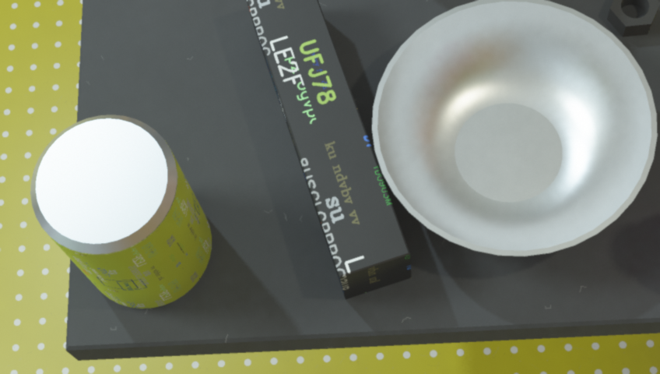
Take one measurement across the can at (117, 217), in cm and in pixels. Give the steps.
Physical size ≈ 7.2 cm
Opposite edges: (72, 260), (177, 163)
Size in the image = √((177 − 72)² + (260 − 163)²) = 143 px
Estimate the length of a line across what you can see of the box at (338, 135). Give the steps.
Physical size ≈ 3.9 cm
Opposite edges: (296, 150), (363, 127)
Size in the image = √((363 − 296)² + (150 − 127)²) = 71 px
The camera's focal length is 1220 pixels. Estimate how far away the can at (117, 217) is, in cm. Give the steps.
Depth = focal length × physical size / size in the image = 1220 × 7.2 / 143 = 61.4 cm
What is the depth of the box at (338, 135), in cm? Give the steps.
Depth = focal length × physical size / size in the image = 1220 × 3.9 / 71 = 67.0 cm
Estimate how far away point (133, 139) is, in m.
0.608
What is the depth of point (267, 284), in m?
0.691
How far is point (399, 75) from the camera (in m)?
0.689
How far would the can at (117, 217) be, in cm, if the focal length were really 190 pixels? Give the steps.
Depth = focal length × physical size / size in the image = 190 × 7.2 / 143 = 9.6 cm
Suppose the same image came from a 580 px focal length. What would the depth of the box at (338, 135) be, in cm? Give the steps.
Depth = focal length × physical size / size in the image = 580 × 3.9 / 71 = 31.9 cm
